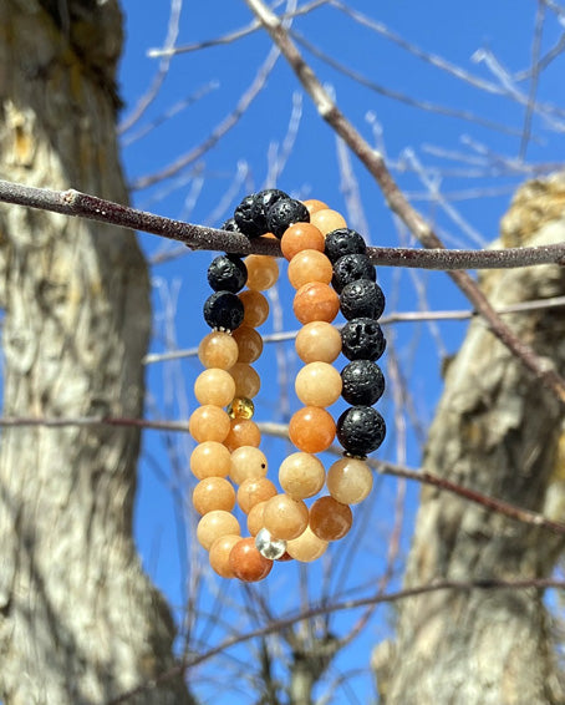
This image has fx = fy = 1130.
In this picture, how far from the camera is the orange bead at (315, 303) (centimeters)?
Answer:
19.5 cm
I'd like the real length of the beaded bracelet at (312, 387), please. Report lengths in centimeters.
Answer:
6.6 cm
